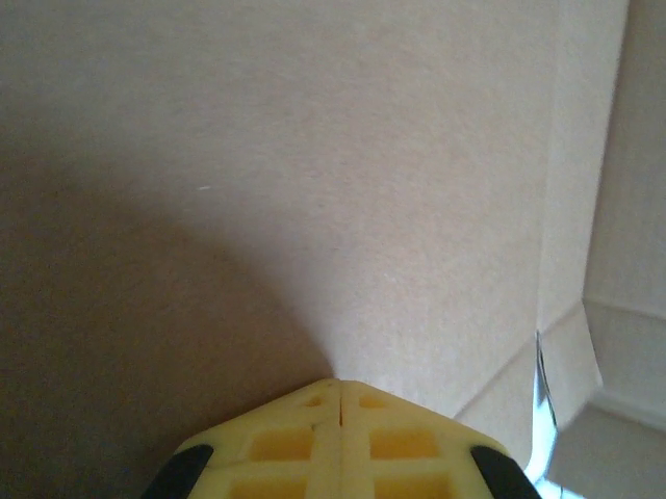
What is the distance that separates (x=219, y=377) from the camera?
77 mm

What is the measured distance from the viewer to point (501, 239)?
156mm

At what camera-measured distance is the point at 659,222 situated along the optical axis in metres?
0.248

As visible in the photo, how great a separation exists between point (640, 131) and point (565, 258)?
9.2 cm

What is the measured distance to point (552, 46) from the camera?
15.9 cm

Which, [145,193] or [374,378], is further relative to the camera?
[374,378]

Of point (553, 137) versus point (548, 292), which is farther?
point (548, 292)

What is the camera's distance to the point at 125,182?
0.061 meters

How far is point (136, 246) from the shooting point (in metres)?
0.064

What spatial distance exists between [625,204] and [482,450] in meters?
0.254

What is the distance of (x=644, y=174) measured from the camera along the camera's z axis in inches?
9.61

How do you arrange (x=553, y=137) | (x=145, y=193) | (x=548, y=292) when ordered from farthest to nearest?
(x=548, y=292)
(x=553, y=137)
(x=145, y=193)

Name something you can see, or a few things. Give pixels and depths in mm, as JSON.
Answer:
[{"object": "cardboard panel", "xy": [364, 187], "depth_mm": 95}]

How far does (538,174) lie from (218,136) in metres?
0.149

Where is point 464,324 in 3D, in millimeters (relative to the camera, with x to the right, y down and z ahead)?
(47, 26, 144)

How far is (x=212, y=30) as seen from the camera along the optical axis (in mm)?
65

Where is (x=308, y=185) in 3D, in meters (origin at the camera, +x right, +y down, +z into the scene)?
(-0.005, -0.014, 0.084)
